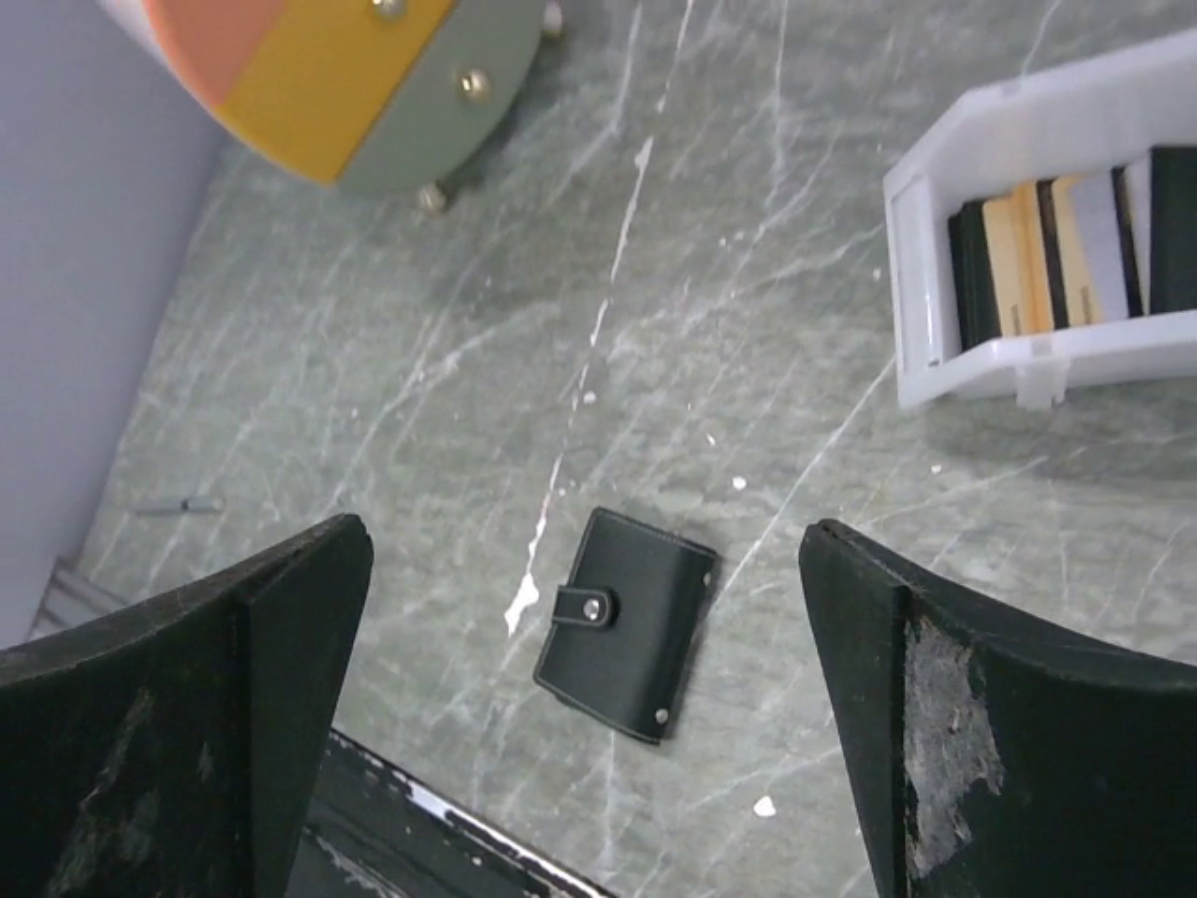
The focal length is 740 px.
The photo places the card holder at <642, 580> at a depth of 15.2 in.
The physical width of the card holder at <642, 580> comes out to 3.1 in.
